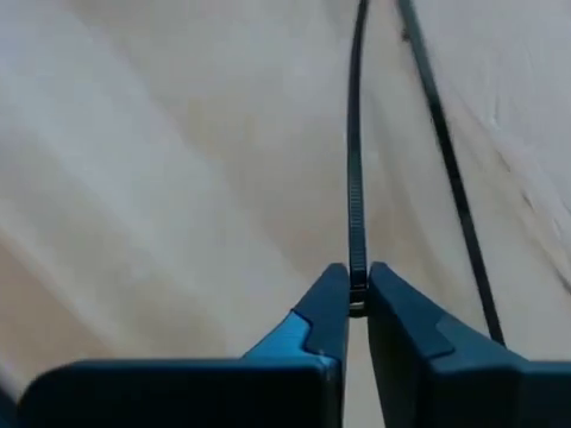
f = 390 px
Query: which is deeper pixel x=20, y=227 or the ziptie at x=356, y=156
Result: pixel x=20, y=227
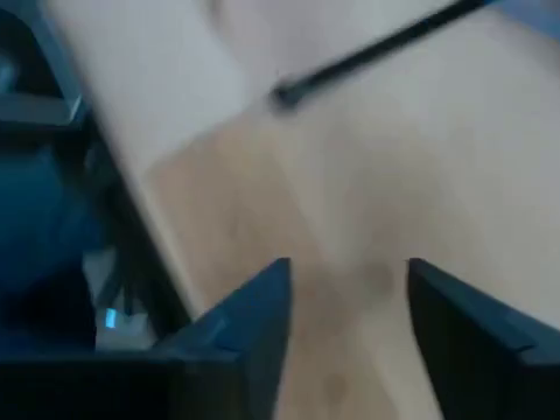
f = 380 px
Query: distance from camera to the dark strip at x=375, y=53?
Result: 4.3 inches
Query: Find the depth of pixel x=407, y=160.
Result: 4.3 inches
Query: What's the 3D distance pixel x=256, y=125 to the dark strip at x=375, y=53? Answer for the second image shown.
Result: 1.7 inches
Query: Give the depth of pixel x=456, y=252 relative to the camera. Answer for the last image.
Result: 4.2 inches
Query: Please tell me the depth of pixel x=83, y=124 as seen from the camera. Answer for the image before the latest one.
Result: 6.0 inches
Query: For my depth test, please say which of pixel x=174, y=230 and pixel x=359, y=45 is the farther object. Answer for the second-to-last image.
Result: pixel x=174, y=230
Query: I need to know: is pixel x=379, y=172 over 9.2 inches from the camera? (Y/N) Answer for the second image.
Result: N
